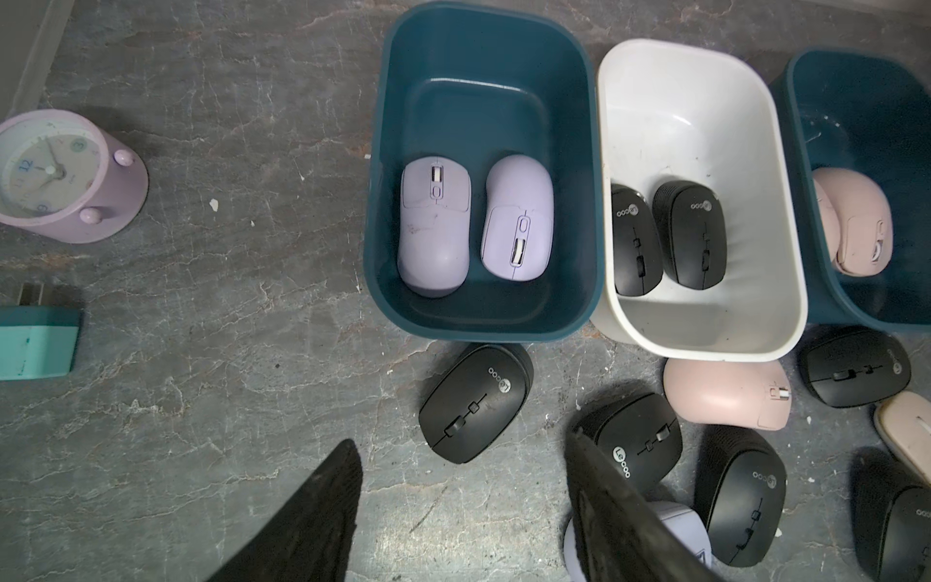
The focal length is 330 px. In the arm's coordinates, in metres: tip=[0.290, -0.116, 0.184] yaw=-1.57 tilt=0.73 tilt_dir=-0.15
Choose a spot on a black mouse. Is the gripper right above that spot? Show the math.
Black mouse: at (476, 403)
Spot straight below the gripper: (437, 406)
Error right in the picture ≈ 0.027 m
Error up in the picture ≈ 0.002 m
Picture right, in the arm's axes = (cos(yaw), sin(yaw)) = (cos(-1.57), sin(-1.57)) = (0.001, -1.000)
Picture up, in the arm's axes = (-sin(yaw), cos(yaw)) = (1.000, 0.001)
Move = error right · picture right + error up · picture up = 0.027 · (0.001, -1.000) + 0.002 · (1.000, 0.001) = (0.002, -0.027) m
Goal = tip + move = (0.290, -0.116) + (0.002, -0.027) = (0.292, -0.143) m
Distance to move = √(0.002² + (-0.027)²) = 0.027 m
Lined up (within 0.02 m)? 0.027 ≥ 0.02, so no
